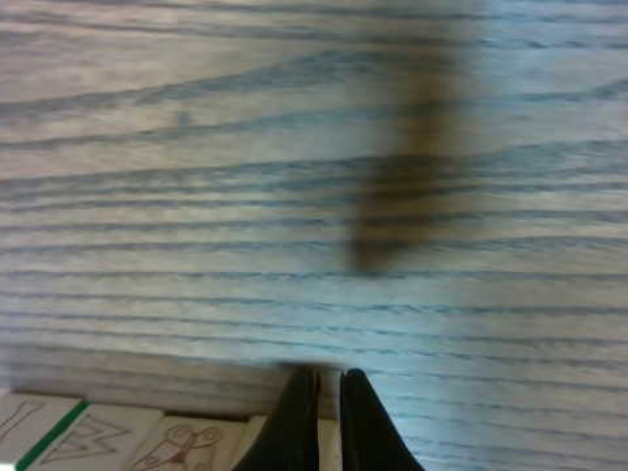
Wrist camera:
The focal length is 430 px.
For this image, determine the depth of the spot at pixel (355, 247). about 11.4 cm
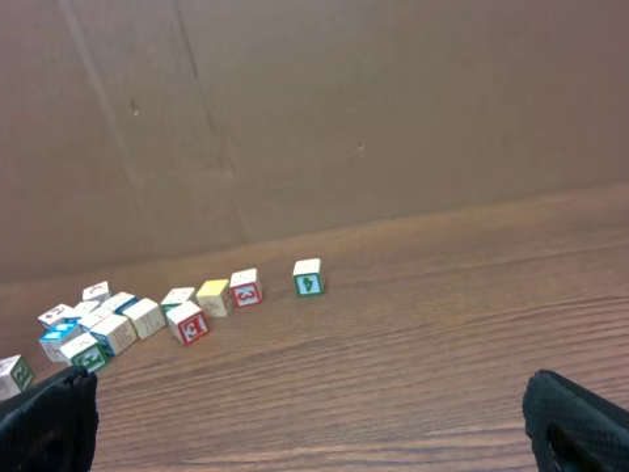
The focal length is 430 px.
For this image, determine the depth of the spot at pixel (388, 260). about 51.8 cm
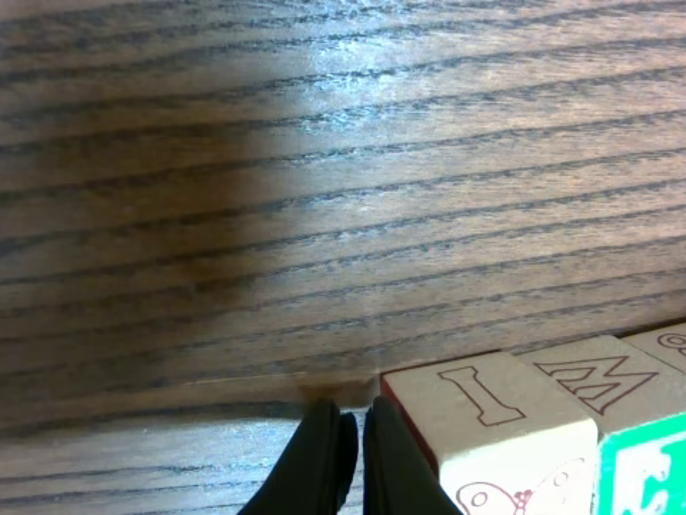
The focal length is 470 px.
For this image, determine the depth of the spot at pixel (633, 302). about 11.4 cm
